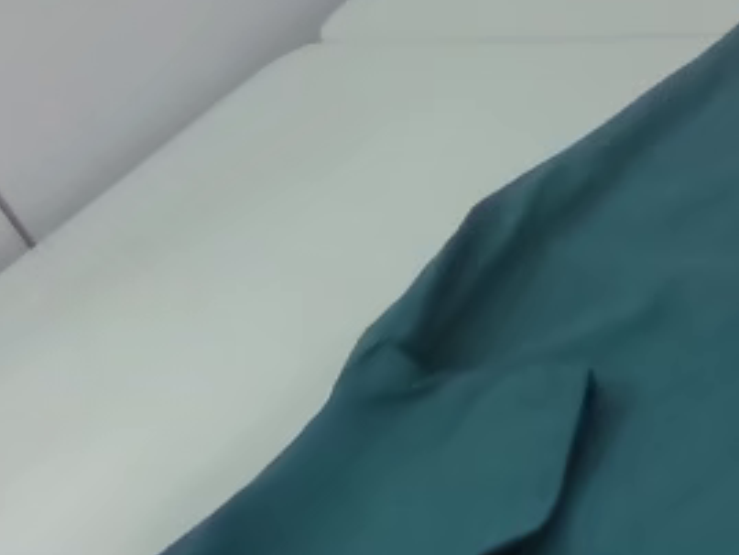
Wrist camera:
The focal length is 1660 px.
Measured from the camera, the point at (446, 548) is 0.44 m away.
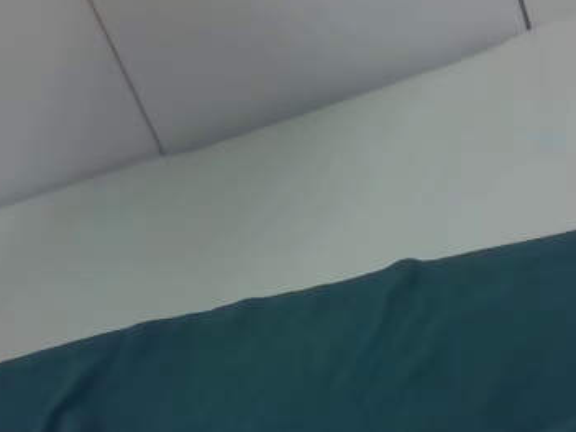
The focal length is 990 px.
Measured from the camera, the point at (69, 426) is 0.58 m away.
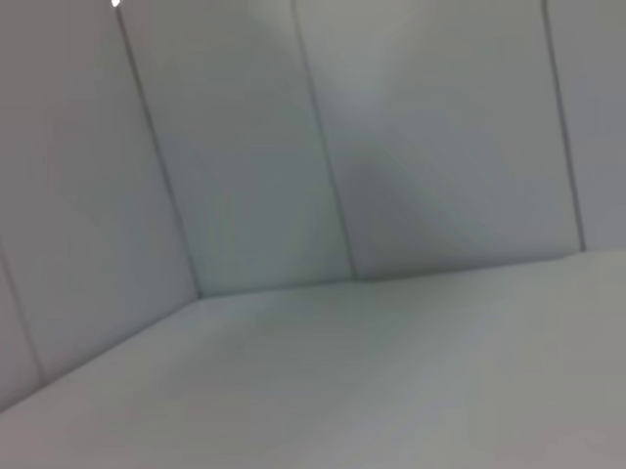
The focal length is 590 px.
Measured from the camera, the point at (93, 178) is 1.09 m away.
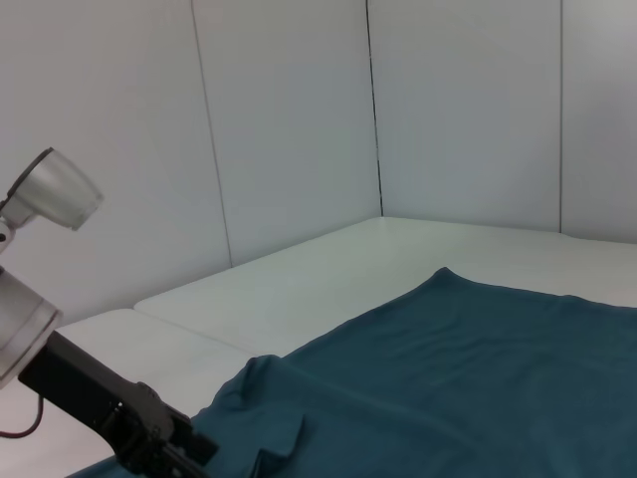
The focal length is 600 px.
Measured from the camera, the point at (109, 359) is 0.71 m away.
